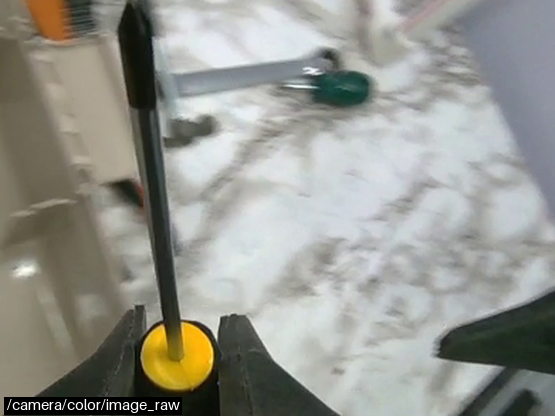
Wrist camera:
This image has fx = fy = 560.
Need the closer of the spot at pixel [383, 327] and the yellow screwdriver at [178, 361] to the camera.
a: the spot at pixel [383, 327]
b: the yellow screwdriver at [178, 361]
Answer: b
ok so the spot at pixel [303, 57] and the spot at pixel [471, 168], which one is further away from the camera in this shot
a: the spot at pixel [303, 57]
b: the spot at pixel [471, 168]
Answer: b
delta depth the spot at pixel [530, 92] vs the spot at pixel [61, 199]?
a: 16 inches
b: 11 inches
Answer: a
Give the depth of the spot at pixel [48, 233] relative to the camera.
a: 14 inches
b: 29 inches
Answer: a
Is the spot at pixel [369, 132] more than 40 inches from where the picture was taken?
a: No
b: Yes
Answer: a
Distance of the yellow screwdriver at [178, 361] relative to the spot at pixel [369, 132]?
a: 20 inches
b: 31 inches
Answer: a
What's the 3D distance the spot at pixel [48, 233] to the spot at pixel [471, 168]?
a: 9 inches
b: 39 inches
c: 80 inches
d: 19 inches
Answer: d
